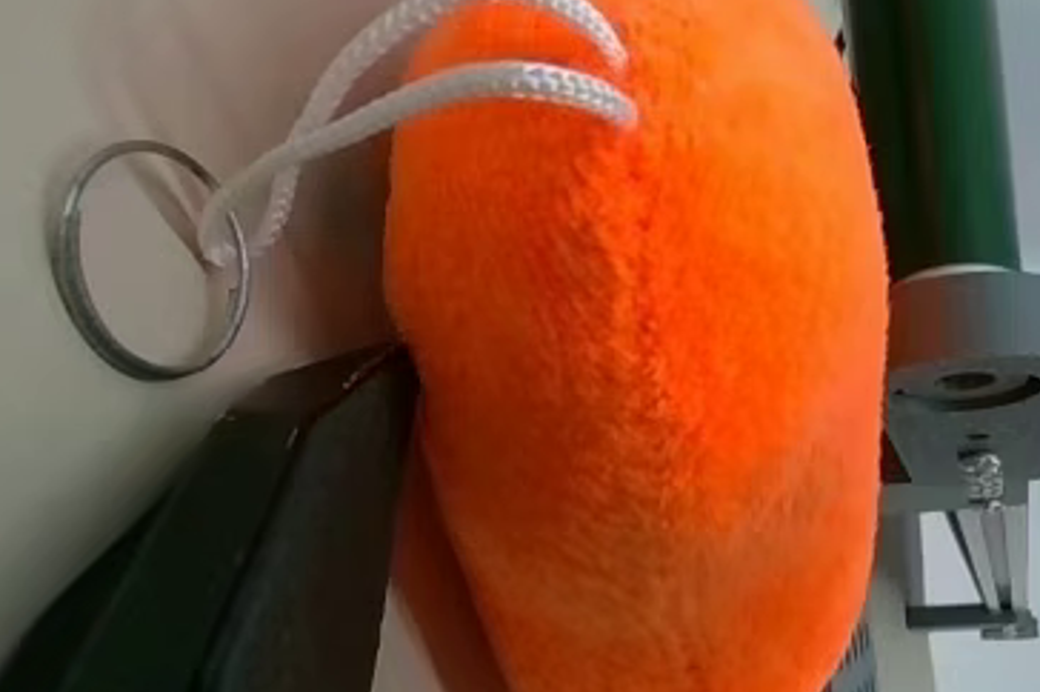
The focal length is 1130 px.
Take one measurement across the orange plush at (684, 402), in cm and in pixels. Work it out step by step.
Actual size ≈ 4.2 cm
Endpoints: (426, 461), (880, 358)
Size in the image = √((880 − 426)² + (461 − 358)²) = 466 px
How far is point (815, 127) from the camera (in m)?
0.093
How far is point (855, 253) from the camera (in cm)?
9.6
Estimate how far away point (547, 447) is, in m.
0.092
